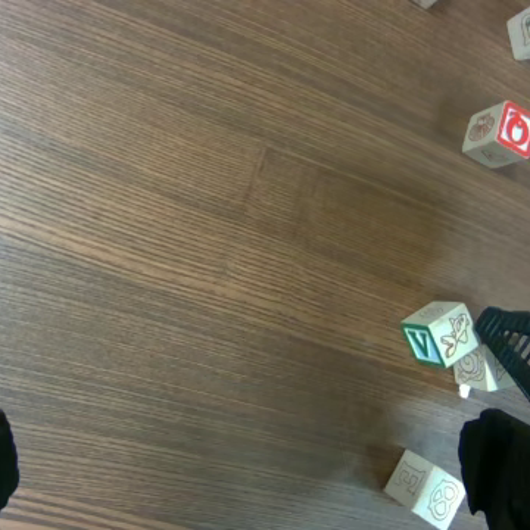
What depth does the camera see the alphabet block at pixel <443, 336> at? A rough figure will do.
About 284 mm
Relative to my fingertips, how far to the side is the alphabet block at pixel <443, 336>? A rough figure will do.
119 mm to the right
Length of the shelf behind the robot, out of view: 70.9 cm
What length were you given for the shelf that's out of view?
The shelf's length was given as 70.9 cm.
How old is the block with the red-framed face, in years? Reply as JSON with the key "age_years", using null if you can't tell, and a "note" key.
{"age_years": null, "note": "The block's age can't be told from the photo."}
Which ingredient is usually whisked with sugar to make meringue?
Egg whites
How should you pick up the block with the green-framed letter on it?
Close the gripper gently on two opposite flat faces, taking care not to knock the block touching it.
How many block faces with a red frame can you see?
Just one
